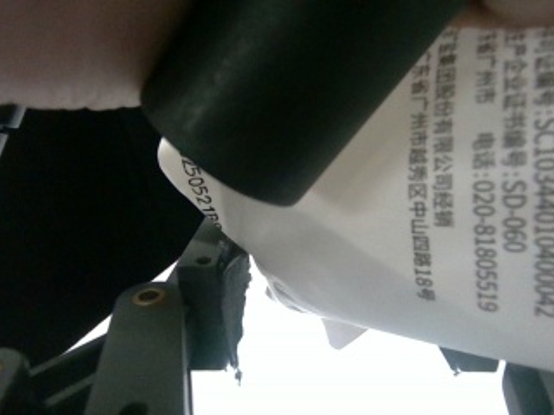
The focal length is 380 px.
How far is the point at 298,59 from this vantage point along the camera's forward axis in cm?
4.6

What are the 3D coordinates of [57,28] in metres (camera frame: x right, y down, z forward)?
(-0.024, -0.020, 0.042)

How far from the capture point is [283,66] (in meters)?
0.046

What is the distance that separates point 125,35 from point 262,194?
2.6cm

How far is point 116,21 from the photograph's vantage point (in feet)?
0.145

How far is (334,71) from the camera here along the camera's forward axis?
47 mm

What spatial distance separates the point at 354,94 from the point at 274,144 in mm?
12

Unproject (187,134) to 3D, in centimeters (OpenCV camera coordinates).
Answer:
(-1.1, -0.9, 4.6)

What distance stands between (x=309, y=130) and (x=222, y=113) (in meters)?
0.012

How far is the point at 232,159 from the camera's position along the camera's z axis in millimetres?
50

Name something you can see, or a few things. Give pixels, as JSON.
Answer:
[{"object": "white printed packet", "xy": [483, 234]}]

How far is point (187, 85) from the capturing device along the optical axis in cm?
5.0

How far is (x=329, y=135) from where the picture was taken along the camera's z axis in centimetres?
5.2

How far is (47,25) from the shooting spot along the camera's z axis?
42mm
